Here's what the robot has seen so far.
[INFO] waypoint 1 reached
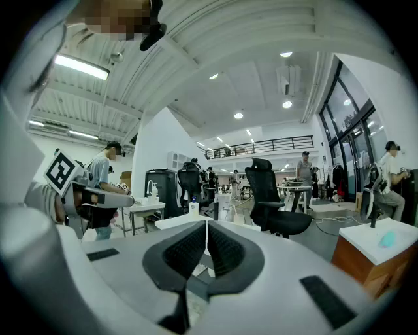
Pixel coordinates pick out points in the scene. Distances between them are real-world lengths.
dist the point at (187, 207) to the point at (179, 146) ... 8.4 feet.
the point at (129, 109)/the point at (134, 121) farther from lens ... The point at (134, 121).
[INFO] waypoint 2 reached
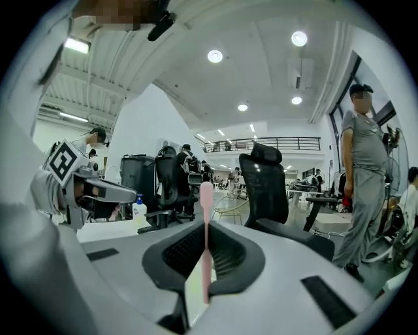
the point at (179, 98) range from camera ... 16.1 feet.
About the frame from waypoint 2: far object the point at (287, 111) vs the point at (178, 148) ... The point at (287, 111).
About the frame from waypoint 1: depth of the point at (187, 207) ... 5.1 feet.
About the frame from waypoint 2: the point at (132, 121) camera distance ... 5.3 feet.
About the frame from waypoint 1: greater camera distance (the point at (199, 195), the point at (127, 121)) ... The point at (127, 121).
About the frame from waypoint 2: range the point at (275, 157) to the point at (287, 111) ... 20.6 feet.
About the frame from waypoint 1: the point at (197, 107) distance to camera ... 17.7 feet.
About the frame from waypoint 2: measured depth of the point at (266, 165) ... 2.4 feet.
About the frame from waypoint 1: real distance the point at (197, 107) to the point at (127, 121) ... 13.9 feet.
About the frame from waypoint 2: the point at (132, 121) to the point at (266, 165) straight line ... 8.0 feet.
